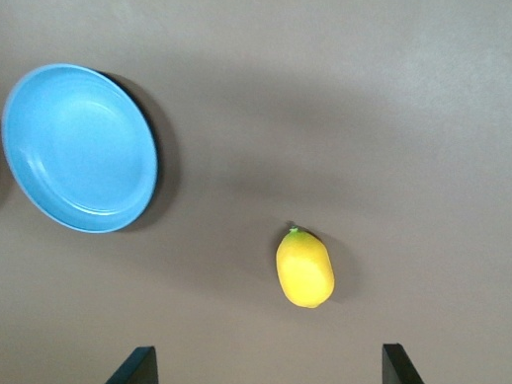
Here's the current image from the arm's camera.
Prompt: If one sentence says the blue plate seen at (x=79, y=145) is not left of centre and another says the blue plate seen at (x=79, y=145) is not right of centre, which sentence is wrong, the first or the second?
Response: the first

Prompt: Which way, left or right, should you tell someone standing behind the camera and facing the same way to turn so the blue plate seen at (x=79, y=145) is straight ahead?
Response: left

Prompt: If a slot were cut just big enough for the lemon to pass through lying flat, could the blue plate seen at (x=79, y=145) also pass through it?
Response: no

